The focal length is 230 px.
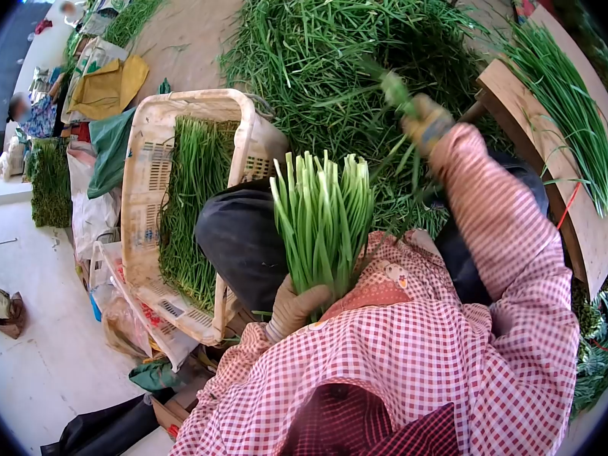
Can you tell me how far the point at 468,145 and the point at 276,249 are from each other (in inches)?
13.04

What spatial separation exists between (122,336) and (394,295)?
1.067m

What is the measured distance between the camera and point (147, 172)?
2.189 ft

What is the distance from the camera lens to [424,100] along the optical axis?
0.272m

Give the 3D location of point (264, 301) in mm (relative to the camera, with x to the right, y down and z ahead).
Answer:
(-66, 123, 375)

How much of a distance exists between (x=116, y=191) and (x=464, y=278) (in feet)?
4.978

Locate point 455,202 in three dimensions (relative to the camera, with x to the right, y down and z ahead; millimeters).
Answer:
(207, -33, 268)

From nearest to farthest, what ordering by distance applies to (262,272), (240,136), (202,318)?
(262,272) < (240,136) < (202,318)

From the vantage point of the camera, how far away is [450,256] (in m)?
0.332

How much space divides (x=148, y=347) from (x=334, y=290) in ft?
2.759

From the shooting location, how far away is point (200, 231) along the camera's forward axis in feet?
1.184

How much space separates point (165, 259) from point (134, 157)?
412 millimetres

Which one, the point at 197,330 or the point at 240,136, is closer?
the point at 240,136

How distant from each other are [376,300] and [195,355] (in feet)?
3.654

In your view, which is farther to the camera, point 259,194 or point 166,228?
point 166,228

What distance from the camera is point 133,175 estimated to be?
23.93 inches

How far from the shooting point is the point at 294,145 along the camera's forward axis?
29.12 inches

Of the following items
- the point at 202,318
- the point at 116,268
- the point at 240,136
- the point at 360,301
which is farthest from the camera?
the point at 116,268

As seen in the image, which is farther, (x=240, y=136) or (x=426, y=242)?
(x=240, y=136)

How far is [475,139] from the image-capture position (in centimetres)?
22.8

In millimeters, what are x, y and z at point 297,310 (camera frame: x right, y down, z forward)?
(-9, 114, 307)

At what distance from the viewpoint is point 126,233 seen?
0.647 meters

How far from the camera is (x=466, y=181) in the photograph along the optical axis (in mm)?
237
